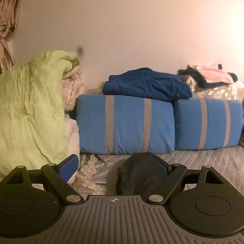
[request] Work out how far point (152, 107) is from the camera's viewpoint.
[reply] 0.711 m.
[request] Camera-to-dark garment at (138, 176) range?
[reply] 0.521 m.
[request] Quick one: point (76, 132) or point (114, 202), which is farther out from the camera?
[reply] Point (76, 132).
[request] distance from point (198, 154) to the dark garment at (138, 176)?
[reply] 0.433 m.
